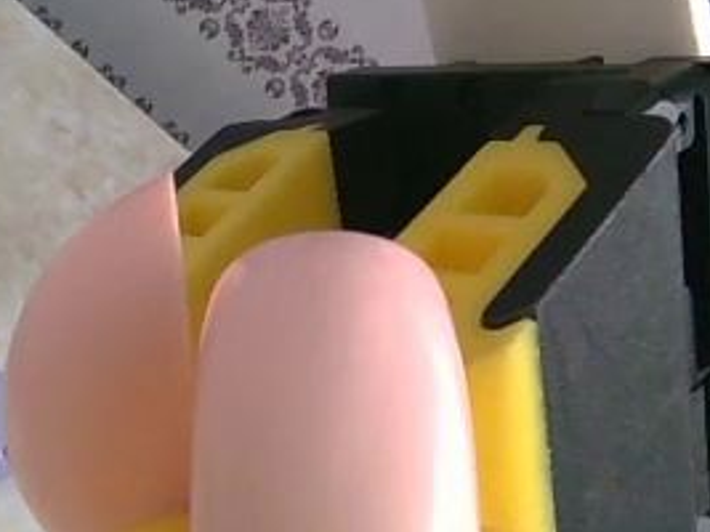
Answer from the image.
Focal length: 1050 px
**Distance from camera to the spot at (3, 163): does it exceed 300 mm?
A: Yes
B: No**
A

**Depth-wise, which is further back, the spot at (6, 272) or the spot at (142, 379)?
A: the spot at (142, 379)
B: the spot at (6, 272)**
B

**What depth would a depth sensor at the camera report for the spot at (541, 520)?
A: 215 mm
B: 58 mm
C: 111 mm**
C

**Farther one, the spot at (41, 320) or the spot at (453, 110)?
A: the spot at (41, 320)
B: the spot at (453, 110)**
B

